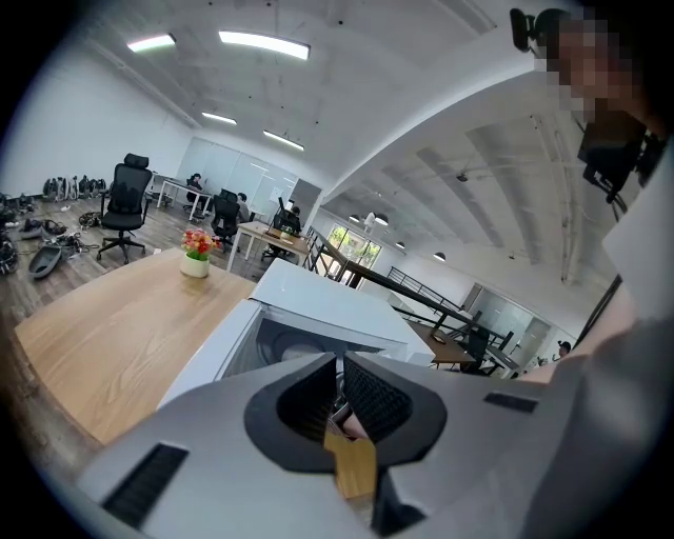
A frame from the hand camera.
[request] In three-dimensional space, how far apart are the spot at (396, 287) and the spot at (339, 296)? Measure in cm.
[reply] It's about 114.5 cm.
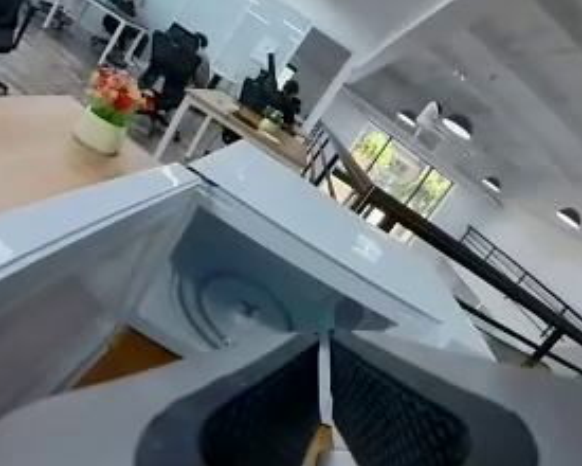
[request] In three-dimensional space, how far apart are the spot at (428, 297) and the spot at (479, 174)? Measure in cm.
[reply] It's about 663.8 cm.
